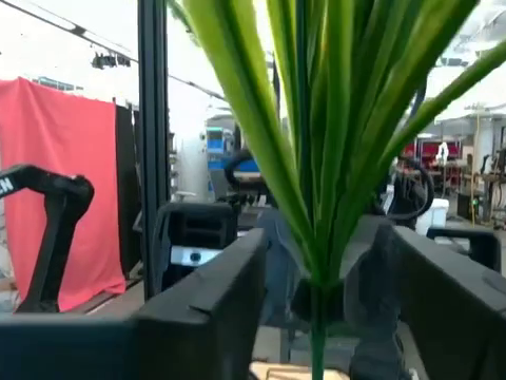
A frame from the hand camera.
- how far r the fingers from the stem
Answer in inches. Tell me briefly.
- The distance from the fingertips to the stem is 0.8 inches.
